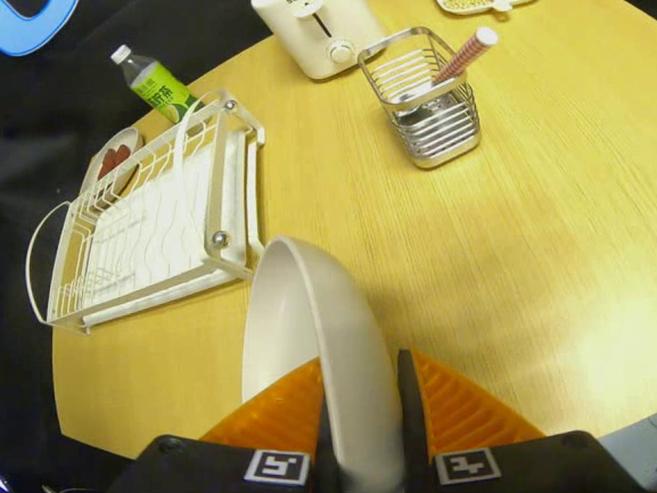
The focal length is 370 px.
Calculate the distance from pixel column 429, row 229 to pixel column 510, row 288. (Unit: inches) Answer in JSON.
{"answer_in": 3}
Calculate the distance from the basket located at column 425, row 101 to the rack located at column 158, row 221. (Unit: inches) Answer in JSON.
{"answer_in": 16}
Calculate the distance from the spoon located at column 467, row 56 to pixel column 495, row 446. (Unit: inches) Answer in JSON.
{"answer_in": 9}
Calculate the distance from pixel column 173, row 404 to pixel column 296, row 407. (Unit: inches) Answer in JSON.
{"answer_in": 14}
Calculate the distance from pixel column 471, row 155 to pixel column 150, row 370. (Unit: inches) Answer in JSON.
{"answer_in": 18}
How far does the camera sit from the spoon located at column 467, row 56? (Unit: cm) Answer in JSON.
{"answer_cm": 18}
